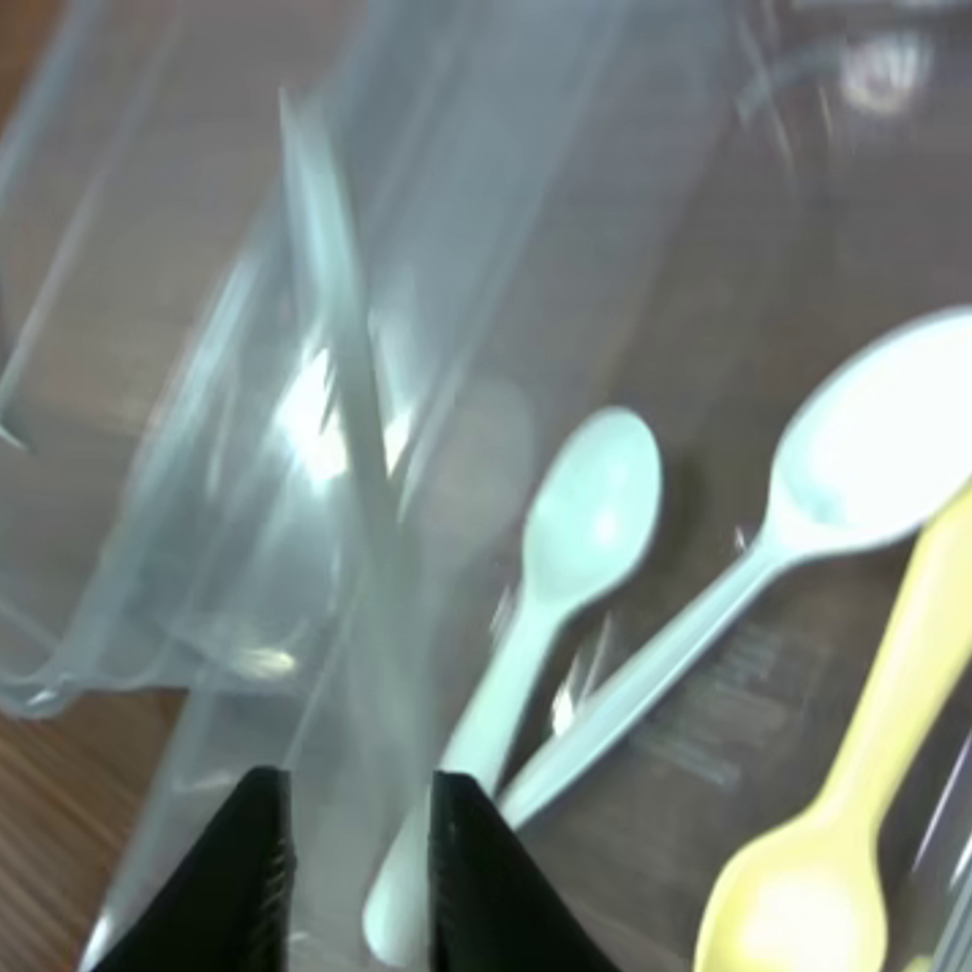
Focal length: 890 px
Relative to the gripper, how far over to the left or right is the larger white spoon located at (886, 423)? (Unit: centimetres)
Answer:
Around 11.9 cm right.
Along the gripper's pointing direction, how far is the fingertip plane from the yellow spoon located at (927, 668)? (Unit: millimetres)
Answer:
I'd say 83 mm.
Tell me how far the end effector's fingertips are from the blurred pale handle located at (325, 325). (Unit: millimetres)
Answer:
Roughly 242 mm.
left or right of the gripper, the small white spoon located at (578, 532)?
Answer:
From what I can see, right.
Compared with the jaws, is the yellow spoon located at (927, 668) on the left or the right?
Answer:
For the yellow spoon located at (927, 668), it's right.
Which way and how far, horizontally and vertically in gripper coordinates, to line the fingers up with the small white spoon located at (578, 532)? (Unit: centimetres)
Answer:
Move 5.9 cm right and 4.0 cm down.
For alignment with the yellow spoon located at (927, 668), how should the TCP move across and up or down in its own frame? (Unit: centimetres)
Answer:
Go 12.0 cm right and 4.1 cm down.
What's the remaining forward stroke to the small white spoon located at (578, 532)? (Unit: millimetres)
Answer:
144 mm or so.
